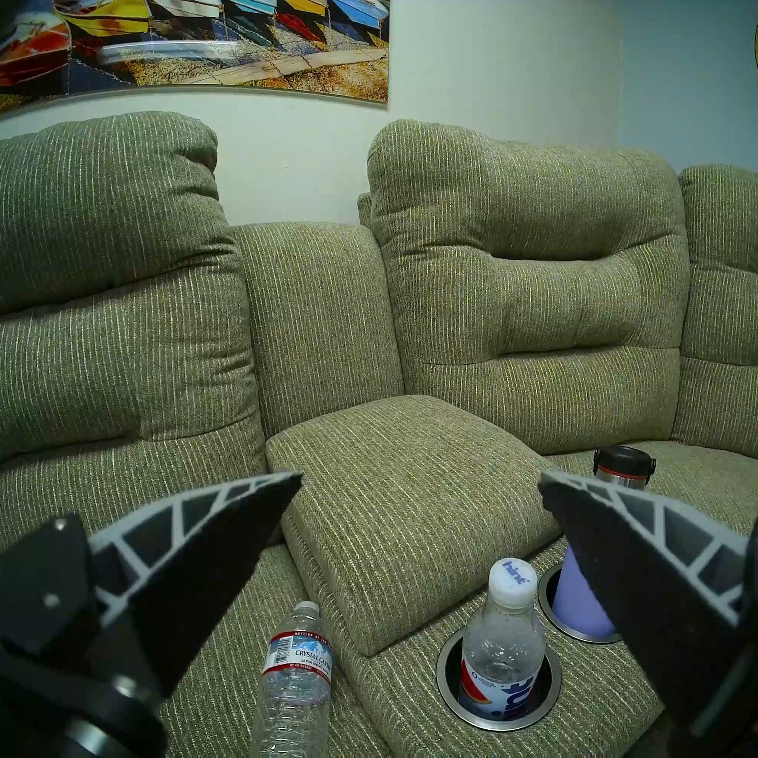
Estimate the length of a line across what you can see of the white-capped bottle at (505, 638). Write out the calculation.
True size ≈ 6.3 cm
Edges: (463, 635), (545, 642)
Size in the image = √((545 − 463)² + (642 − 635)²) = 82 px
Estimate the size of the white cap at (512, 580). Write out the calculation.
True size ≈ 3.5 cm
Edges: (508, 608), (516, 558)
Size in the image = √((516 − 508)² + (608 − 558)²) = 51 px
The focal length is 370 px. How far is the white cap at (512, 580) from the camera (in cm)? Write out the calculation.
Depth = focal length × true size / size in the image = 370 × 3.5 / 51 = 25.4 cm
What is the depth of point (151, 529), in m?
0.07
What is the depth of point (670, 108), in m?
1.18
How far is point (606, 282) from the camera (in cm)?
74.7
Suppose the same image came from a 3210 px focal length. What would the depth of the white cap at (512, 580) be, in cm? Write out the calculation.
Depth = focal length × true size / size in the image = 3210 × 3.5 / 51 = 220.3 cm
